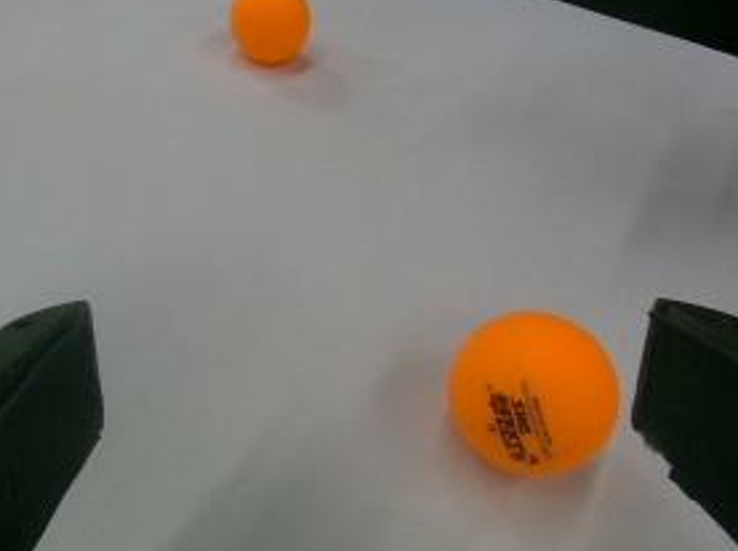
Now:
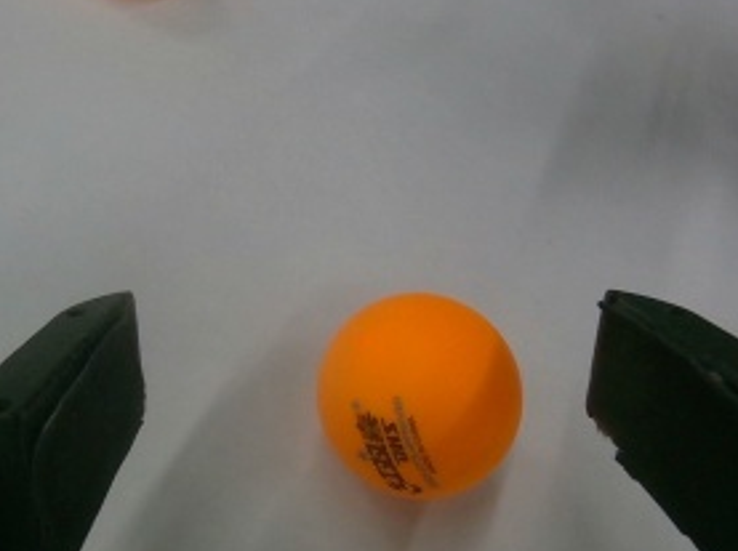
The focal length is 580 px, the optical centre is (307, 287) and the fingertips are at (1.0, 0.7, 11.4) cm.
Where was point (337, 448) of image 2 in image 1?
[464, 427]
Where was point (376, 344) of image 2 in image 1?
[506, 343]
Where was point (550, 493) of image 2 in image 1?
[635, 493]
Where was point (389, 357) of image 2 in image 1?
[517, 352]
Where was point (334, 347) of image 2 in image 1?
[465, 348]
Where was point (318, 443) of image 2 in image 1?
[443, 427]
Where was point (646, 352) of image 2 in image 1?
[705, 365]
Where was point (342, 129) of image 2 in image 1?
[449, 188]
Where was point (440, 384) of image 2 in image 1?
[558, 375]
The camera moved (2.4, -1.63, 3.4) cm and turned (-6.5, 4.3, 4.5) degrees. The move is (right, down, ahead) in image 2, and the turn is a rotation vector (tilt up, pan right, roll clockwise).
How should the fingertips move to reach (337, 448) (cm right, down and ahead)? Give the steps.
Match in image 1: (464, 427)
Lens distortion: small
With the camera's turn undone = (464, 427) rotated by (6.5, -4.3, -4.5) degrees = (423, 347)
Parallax in y = 347 - 448 = -101 px
Pixels from centre = 347 - 287 = 60 px
Depth = (focal length · move down - pixels from centre · move ahead) / parallax = (580 · (-1.63) - 60 · 3.4) / (-101) = (-945.4 - 204) / (-101) = -1149.4 / (-101) = 11.4 cm
Right of the camera = (x - centre x) · depth / focal length = (337 - 307) · 11.4 / 580 = 0.6 cm
Down from the camera = (y - centre y) · depth / focal length = (448 - 287) · 11.4 / 580 = 3.2 cm
From the fingertips = (right, down, depth) - fingertips = (0.6, 3.2, 11.4) - (1.0, 0.7, 11.4) = (-0.4, 2.5, 0.0) cm
Would closing now pinch that exact spot? no
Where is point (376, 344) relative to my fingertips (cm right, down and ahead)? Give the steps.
Match in image 1: (506, 343)
Lens distortion: small
With the camera's turn undone = (506, 343) rotated by (6.5, -4.3, -4.5) degrees = (459, 263)
Parallax in x = 459 - 376 = 83 px
Pixels from centre = 459 - 307 = 152 px
Depth = (focal length · move right - pixels from centre · move ahead) / parallax = (580 · 2.4 - 152 · 3.4) / 83 = (1392 - 516.8) / 83 = 875.2 / 83 = 10.5 cm
Right of the camera = (x - centre x) · depth / focal length = (376 - 307) · 10.5 / 580 = 1.2 cm
Down from the camera = (y - centre y) · depth / focal length = (344 - 287) · 10.5 / 580 = 1.0 cm
From the fingertips = (right, down, depth) - fingertips = (1.2, 1.0, 10.5) - (1.0, 0.7, 11.4) = (0.2, 0.3, -0.9) cm
Would closing now pinch that exact spot? yes
